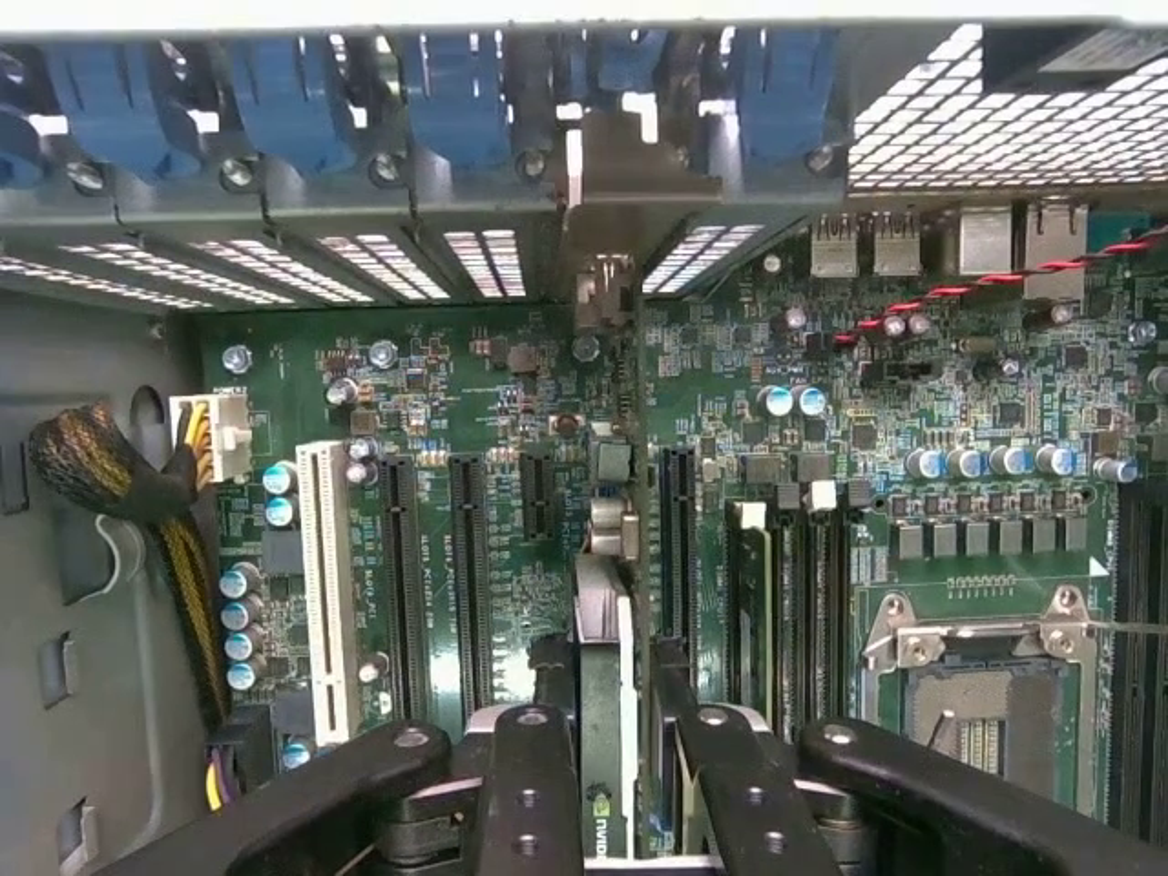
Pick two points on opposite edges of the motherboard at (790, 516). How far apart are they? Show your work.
Physical size ≈ 27.1 cm
Opposite edges: (237, 483), (1119, 536)
Apparent size = √((1119 − 237)² + (536 − 483)²) = 884 px
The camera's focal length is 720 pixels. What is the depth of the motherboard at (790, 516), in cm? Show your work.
Depth = focal length × physical size ÷ apparent size = 720 × 27.1 ÷ 884 = 22.1 cm
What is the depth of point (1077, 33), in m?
0.067
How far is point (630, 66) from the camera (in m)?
0.092
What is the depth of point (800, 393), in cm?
21.2
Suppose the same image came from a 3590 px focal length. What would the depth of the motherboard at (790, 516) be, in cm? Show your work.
Depth = focal length × physical size ÷ apparent size = 3590 × 27.1 ÷ 884 = 110.1 cm
